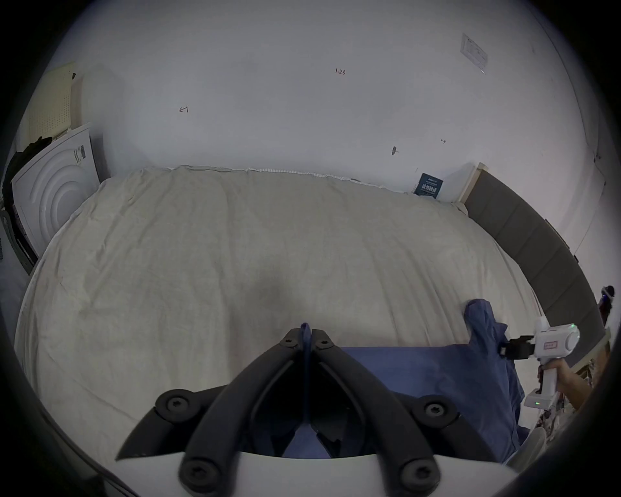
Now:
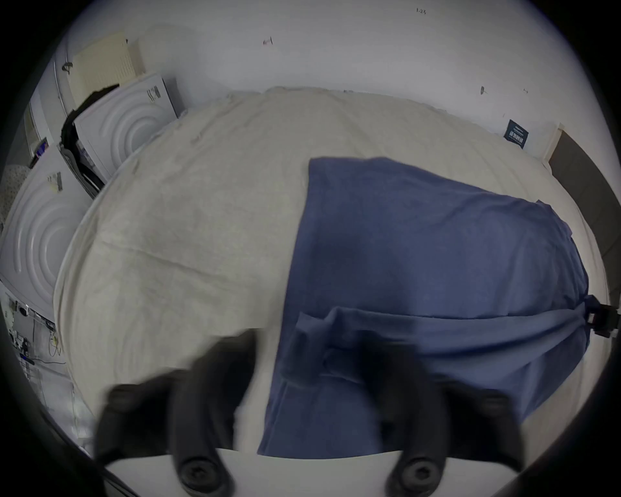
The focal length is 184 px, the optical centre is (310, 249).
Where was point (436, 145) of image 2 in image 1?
[328, 259]
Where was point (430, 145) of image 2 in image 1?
[321, 262]
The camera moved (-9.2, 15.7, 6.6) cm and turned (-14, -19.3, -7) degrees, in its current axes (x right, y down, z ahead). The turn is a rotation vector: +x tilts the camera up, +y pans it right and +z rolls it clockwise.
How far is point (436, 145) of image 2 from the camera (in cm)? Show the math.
In image 1: (328, 259)
Lens distortion: too large to triangulate
Estimated depth ≈ 28.1 cm
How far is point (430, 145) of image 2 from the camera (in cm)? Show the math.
In image 1: (321, 262)
Lens distortion: too large to triangulate
Estimated depth ≈ 28.0 cm
